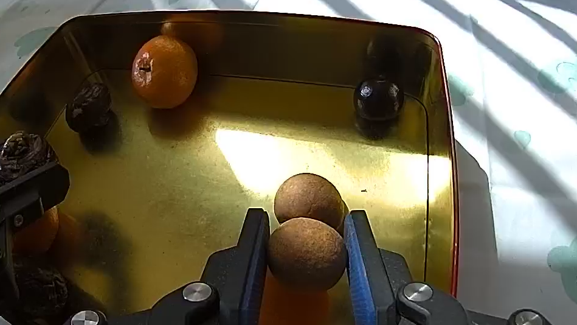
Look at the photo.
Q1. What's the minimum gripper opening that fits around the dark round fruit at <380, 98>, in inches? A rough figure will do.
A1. approximately 1 inch

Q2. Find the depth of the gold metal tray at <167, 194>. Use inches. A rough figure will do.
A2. approximately 7 inches

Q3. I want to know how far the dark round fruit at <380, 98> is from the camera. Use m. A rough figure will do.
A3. approximately 0.19 metres

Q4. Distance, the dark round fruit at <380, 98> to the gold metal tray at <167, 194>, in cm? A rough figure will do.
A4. approximately 12 centimetres

